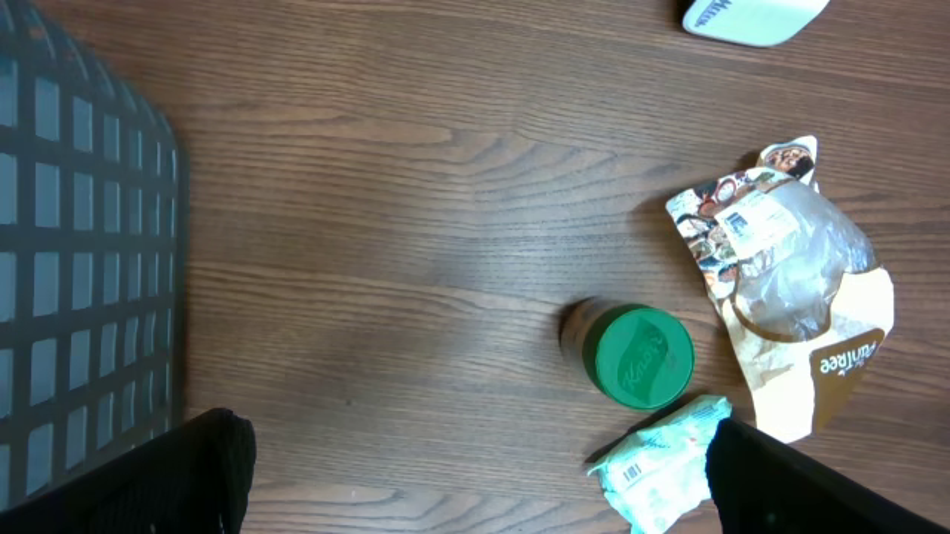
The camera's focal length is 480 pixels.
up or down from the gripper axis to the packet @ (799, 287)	down
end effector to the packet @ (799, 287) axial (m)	0.245
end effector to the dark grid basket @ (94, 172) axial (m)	0.147
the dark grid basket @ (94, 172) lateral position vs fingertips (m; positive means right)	-0.178
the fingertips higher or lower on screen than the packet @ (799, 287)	lower
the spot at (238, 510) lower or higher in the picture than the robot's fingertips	lower
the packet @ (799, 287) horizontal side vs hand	right
